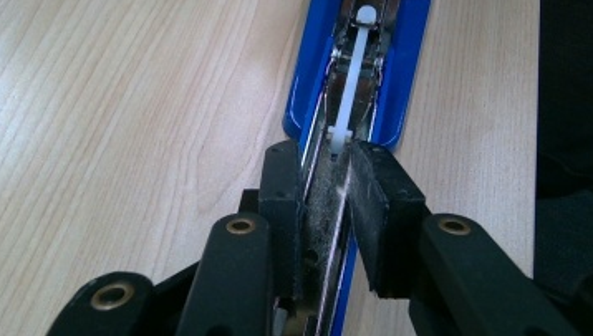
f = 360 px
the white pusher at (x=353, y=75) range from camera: 0.116m
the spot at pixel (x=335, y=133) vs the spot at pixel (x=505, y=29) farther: the spot at pixel (x=505, y=29)
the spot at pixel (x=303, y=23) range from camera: 0.179m
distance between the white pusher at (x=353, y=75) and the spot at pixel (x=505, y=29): 0.113m
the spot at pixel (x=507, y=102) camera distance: 0.164m
